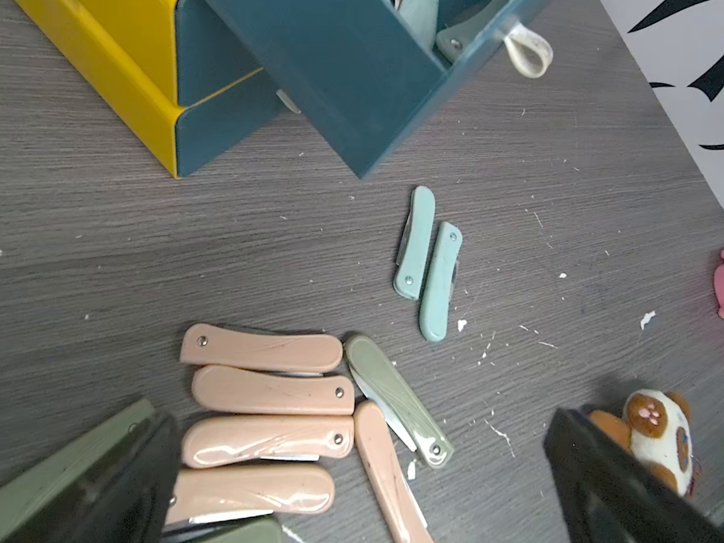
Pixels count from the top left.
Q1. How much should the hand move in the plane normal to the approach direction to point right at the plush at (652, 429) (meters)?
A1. Right by 0.230 meters, down by 0.191 meters.

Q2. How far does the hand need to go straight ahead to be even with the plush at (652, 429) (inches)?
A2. 5.5 inches.

